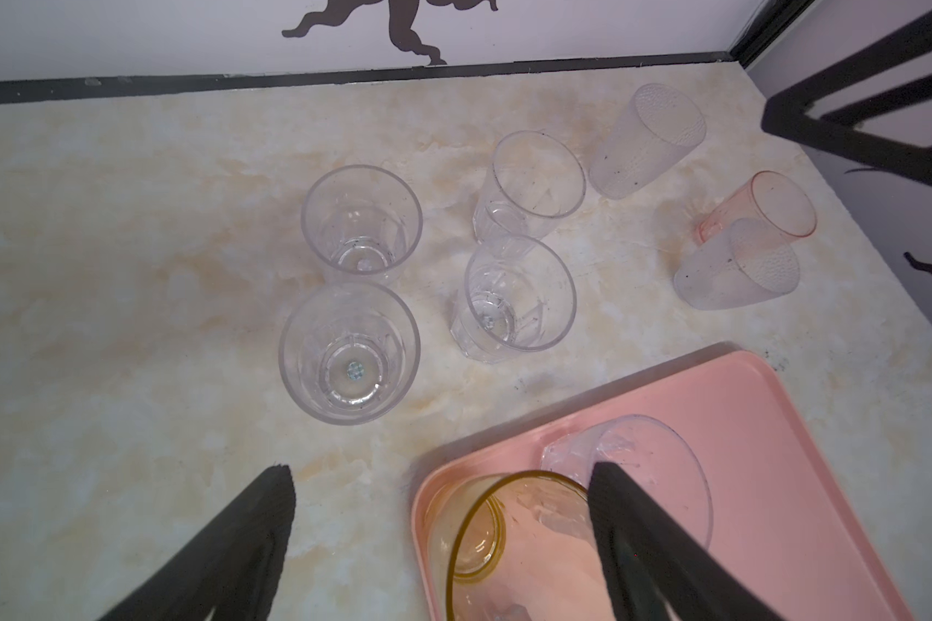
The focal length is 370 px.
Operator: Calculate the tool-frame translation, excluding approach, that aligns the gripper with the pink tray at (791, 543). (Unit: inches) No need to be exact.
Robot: You'd move 12in to the right and 10in down.
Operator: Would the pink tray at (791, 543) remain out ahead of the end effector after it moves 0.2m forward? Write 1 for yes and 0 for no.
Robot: 0
